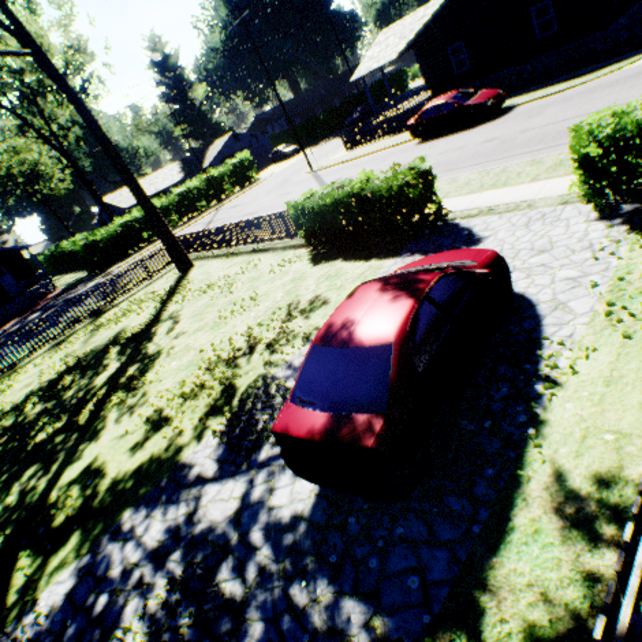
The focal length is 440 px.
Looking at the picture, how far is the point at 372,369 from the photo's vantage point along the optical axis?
5.02 metres

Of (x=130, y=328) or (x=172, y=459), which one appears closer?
(x=172, y=459)

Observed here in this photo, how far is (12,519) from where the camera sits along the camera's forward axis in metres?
8.58

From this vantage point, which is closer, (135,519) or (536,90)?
(135,519)

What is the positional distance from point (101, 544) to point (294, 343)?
485cm

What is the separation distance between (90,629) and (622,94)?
19405 mm

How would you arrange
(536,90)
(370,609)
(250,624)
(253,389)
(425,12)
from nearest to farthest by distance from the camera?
(370,609) → (250,624) → (253,389) → (536,90) → (425,12)

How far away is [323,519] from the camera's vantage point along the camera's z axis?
5.45m

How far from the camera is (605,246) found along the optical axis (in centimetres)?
760

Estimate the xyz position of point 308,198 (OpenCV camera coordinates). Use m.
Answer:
(-0.45, -4.13, 14.26)

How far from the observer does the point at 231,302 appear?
1400cm

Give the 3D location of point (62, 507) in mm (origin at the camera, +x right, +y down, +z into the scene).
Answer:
(-4758, 3371, 8188)

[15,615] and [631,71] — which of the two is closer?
[15,615]

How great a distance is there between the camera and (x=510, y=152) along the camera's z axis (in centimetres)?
1461

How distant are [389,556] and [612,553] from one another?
1.96 meters

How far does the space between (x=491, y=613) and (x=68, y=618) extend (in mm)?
5260

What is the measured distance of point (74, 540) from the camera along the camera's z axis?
722cm

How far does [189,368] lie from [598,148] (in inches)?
391

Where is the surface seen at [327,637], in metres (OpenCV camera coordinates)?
(0.05, 2.91, 4.34)

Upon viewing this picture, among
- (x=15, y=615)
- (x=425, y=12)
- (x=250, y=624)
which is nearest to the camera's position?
(x=250, y=624)

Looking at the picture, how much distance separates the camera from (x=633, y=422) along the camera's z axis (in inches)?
188

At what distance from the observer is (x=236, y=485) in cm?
661

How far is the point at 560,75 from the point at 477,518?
24.2m
